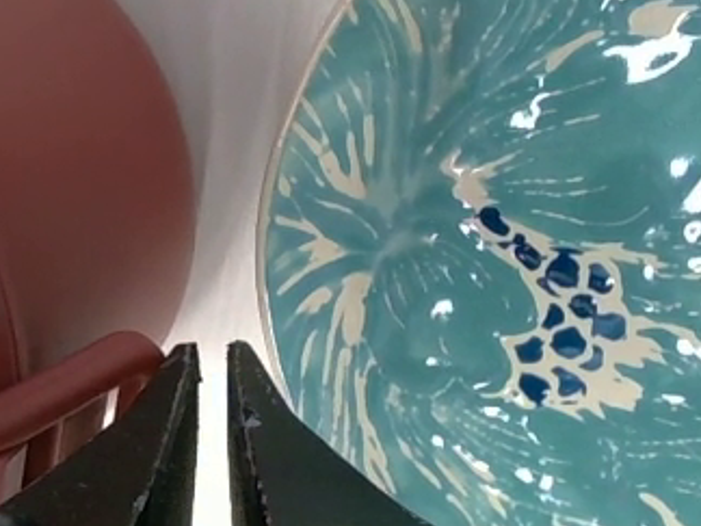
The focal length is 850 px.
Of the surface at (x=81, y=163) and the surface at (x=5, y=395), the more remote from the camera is the surface at (x=81, y=163).
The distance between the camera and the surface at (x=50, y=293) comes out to 0.14 m.
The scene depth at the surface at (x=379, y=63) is 0.17 m.
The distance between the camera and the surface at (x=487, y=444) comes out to 0.20 m.
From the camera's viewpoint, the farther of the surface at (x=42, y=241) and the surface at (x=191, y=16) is the surface at (x=191, y=16).
